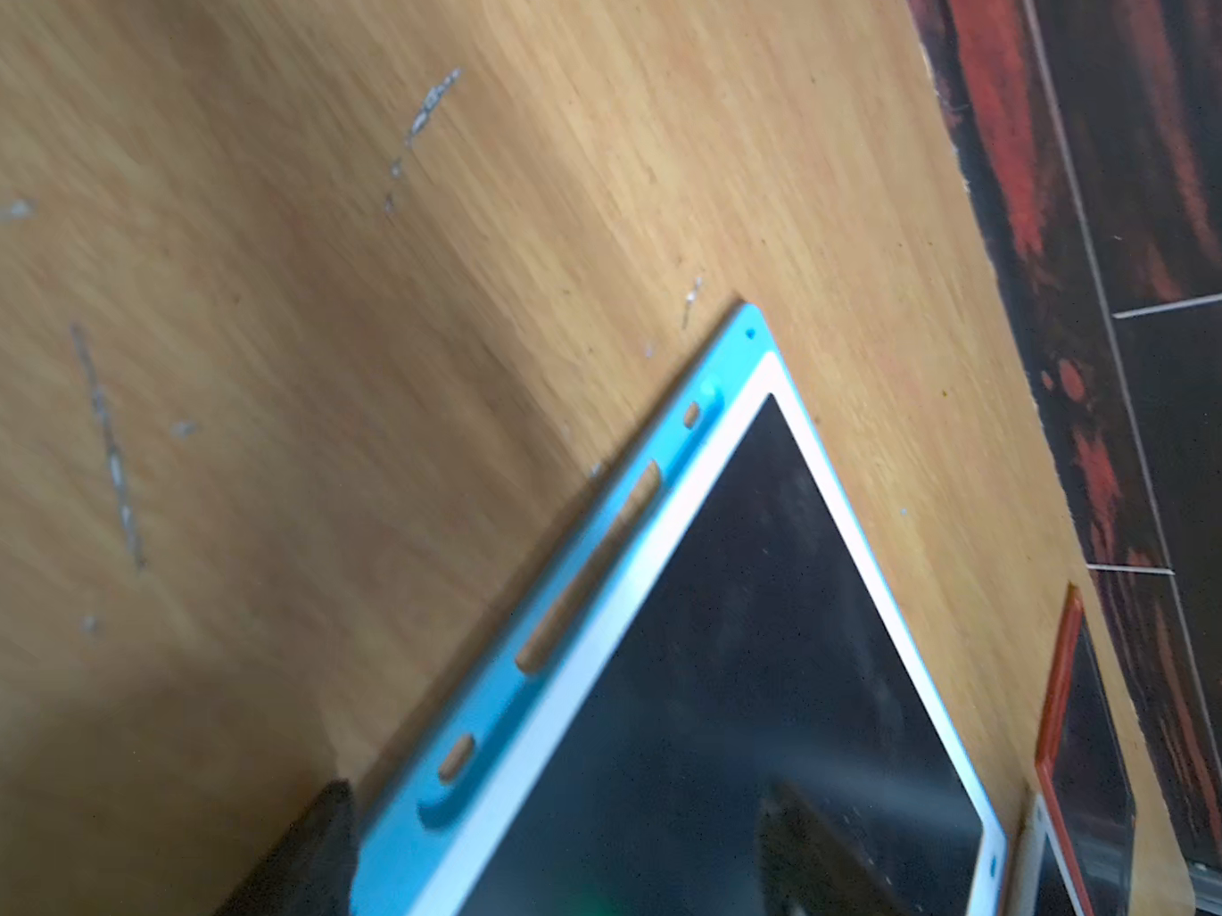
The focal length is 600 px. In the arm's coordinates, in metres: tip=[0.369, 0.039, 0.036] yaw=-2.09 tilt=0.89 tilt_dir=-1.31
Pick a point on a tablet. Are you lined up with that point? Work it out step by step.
Tablet: pixel (557, 854)
Spot straight below the gripper: (452, 761)
Gap right in the picture ≈ 0.025 m
Gap up in the picture ≈ -0.022 m
Picture right, in the arm's axes = (cos(yaw), sin(yaw)) = (cos(-2.09), sin(-2.09)) = (-0.496, -0.868)
Picture up, in the arm's axes = (-sin(yaw), cos(yaw)) = (0.868, -0.496)
Move = gap right × picture right + gap up × picture up = 0.025 × (-0.496, -0.868) + (-0.022) × (0.868, -0.496) = (-0.031, -0.011) m
Goal = tip + move = (0.369, 0.039) + (-0.031, -0.011) = (0.338, 0.028) m
Length of the move = √((-0.031)² + (-0.011)²) = 0.033 m
Lined up (within 0.02 m)? 0.033 ≥ 0.02, so no
